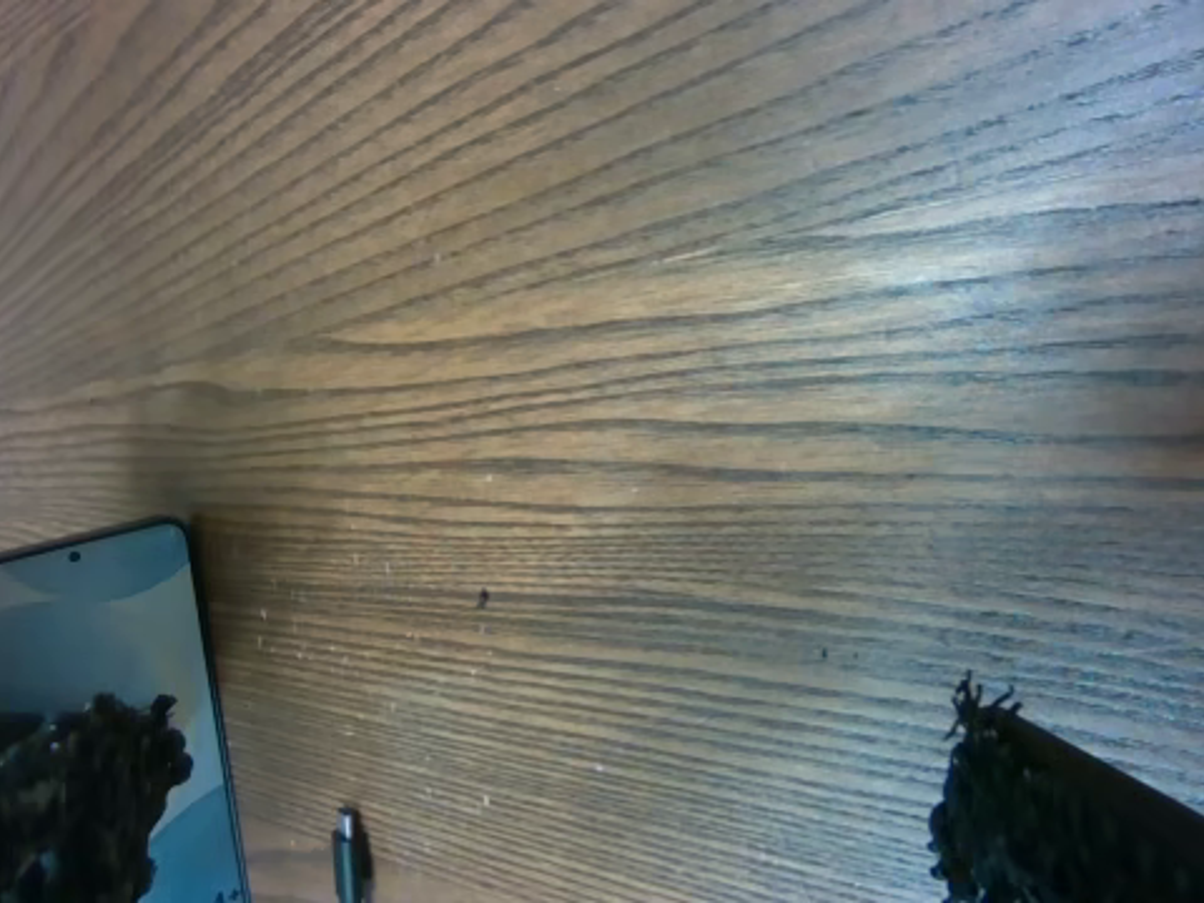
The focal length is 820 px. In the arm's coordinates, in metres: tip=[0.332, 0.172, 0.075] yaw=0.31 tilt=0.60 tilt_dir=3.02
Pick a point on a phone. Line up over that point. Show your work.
Phone: at (73, 623)
Going straight down, the gripper lands at: (786, 554)
Gap right in the picture ~ -0.197 m
Gap up in the picture ~ -0.045 m
Picture right, in the arm's axes = (cos(yaw), sin(yaw)) = (cos(0.31), sin(0.31)) = (0.952, 0.305)
Picture up, in the arm's axes = (-sin(yaw), cos(yaw)) = (-0.305, 0.952)
Move = gap right * picture right + gap up * picture up = -0.197 * (0.952, 0.305) + (-0.045) * (-0.305, 0.952) = (-0.174, -0.103) m
New position = tip + move = (0.332, 0.172) + (-0.174, -0.103) = (0.158, 0.069) m
Distance to move = sqrt((-0.174)**2 + (-0.103)**2) = 0.202 m
Lined up already (within 0.02 m)? 0.202 >= 0.02, so no
